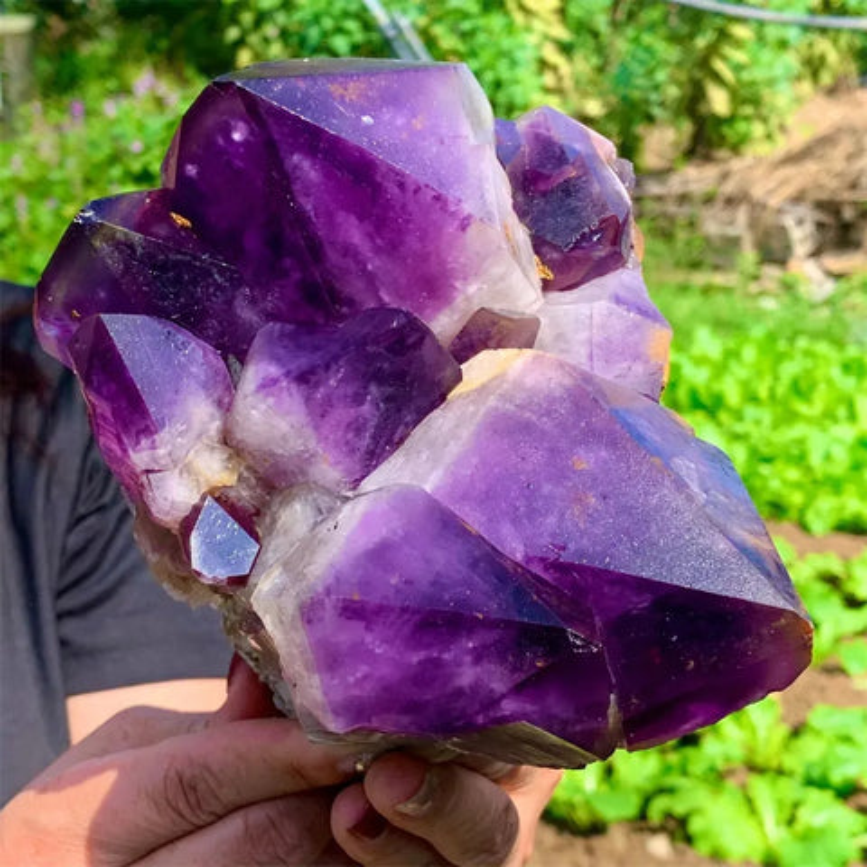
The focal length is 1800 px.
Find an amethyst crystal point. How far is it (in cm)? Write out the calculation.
Pixel: (620, 528)
Opposite edges: (465, 383), (783, 687)
Size in pixels = √((783 − 465)² + (687 − 383)²) = 440 px
Real size ≈ 9.8 cm
Depth = focal length × real size / size in pixels = 1800 × 9.8 / 440 = 40.1 cm
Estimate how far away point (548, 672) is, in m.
0.40
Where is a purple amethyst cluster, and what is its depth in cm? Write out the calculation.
Pixel: (416, 423)
Opposite edges: (172, 147), (692, 727)
Size in pixels = √((692 − 172)² + (727 − 147)²) = 779 px
Real size ≈ 18.3 cm
Depth = focal length × real size / size in pixels = 1800 × 18.3 / 779 = 42.3 cm
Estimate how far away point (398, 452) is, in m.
0.42
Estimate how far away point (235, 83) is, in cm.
42.6
